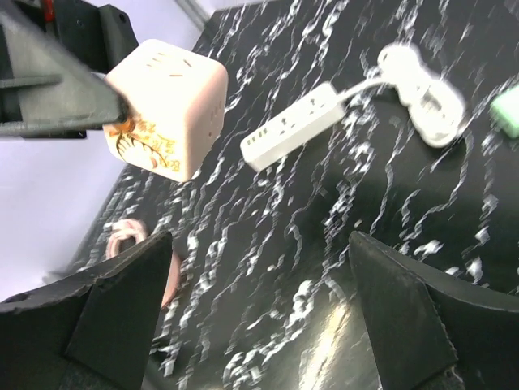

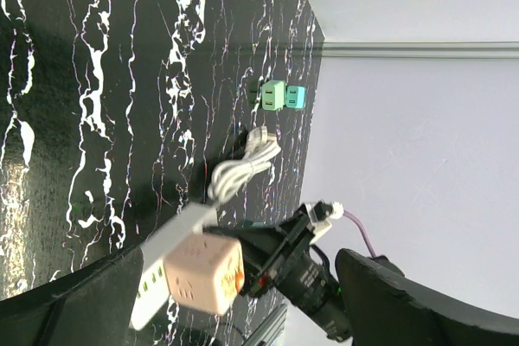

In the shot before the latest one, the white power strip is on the right.
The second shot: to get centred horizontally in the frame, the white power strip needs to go right.
